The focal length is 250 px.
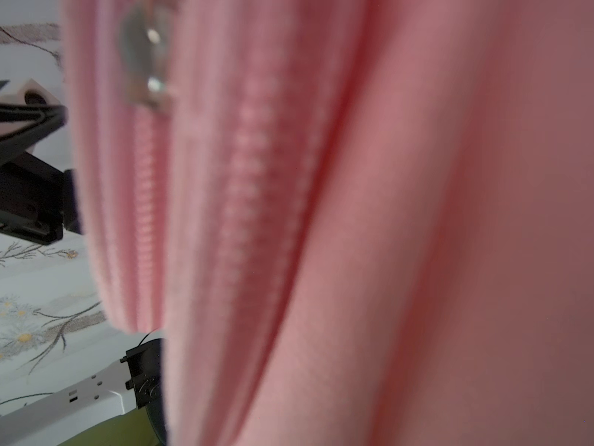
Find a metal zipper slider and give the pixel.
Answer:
[143, 58]

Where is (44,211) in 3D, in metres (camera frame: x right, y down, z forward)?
(-0.240, -0.010, 0.251)

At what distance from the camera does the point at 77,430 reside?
387mm

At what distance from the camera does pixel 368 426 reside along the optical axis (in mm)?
65

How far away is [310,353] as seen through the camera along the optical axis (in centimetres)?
6.6

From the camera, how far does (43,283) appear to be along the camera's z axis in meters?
0.66

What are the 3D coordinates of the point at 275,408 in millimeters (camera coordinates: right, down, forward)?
(-5, 46, 68)

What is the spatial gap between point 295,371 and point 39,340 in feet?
3.23

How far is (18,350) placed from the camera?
0.70m

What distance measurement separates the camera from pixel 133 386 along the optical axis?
43.8 centimetres

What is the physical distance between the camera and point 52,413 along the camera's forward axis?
389mm

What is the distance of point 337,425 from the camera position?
0.200 feet

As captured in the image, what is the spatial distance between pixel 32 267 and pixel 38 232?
22.19 inches

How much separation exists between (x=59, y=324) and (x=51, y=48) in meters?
0.64
